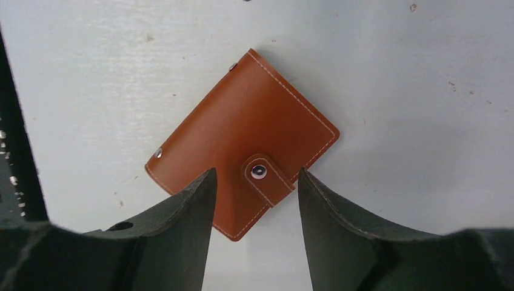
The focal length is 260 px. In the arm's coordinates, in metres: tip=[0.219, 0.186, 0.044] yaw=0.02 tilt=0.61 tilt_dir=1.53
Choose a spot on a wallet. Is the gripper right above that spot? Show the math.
Wallet: pixel (256, 133)
Spot straight below the gripper: (255, 166)
Offset right in the image ≈ 0.000 m
Offset up in the image ≈ 0.020 m
Image right, in the arm's axes = (cos(yaw), sin(yaw)) = (cos(0.02), sin(0.02)) = (1.000, 0.020)
Image up, in the arm's axes = (-sin(yaw), cos(yaw)) = (-0.020, 1.000)
Move = offset right × image right + offset up × image up = 0.000 × (1.000, 0.020) + 0.020 × (-0.020, 1.000) = (0.000, 0.020) m
Target = tip + move = (0.219, 0.186) + (0.000, 0.020) = (0.219, 0.206) m
Distance to move = √(0.000² + 0.020²) = 0.02000 m
Lined up (within 0.02 m)? 0.02000 ≥ 0.02, so no
